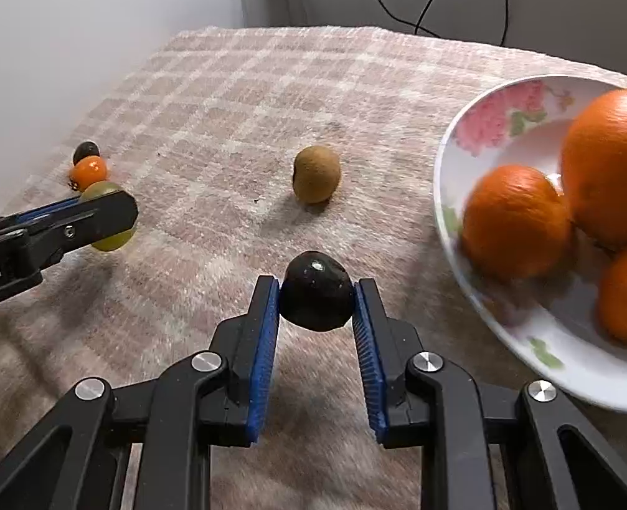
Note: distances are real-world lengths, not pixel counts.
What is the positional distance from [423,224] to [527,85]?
0.317 ft

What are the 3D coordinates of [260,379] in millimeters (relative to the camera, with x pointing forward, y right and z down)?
(82, -12, 28)

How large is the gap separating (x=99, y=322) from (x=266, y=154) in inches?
5.35

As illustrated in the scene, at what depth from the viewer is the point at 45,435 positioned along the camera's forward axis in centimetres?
5.4

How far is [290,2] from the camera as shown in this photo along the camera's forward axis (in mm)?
565

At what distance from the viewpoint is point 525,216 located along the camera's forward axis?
10.5 centimetres

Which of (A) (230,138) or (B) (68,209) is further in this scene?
(A) (230,138)

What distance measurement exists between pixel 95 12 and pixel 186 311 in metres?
0.34

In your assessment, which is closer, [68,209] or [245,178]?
[68,209]

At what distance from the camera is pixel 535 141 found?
167 mm

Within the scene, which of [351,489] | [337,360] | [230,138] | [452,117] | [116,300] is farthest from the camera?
[230,138]

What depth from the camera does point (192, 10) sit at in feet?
1.35

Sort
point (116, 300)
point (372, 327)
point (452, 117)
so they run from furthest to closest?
point (452, 117), point (116, 300), point (372, 327)

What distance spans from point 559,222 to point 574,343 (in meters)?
0.04

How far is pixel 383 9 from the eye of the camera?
0.49m

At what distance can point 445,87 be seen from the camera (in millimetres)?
230

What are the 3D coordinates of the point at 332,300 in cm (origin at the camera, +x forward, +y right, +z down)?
(11.4, 0.5, 1.4)

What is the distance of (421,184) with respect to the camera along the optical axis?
0.619ft

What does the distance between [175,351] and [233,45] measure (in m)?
0.29

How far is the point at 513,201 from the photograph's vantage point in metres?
0.11

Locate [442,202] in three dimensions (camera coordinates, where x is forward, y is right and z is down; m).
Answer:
(0.138, 0.049, -0.019)

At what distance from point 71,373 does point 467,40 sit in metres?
0.62
